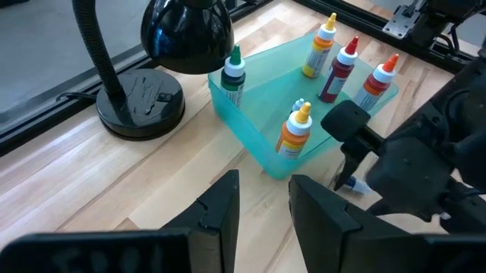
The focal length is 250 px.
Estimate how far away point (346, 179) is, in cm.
30.9
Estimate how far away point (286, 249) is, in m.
0.290
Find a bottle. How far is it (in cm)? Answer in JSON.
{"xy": [342, 67], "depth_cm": 38.1}
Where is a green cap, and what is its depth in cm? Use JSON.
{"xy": [235, 59], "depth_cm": 32.4}
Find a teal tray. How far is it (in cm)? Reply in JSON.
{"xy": [277, 84], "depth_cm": 45.4}
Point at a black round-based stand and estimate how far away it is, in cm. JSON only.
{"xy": [140, 112], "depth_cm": 34.9}
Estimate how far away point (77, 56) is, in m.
1.659
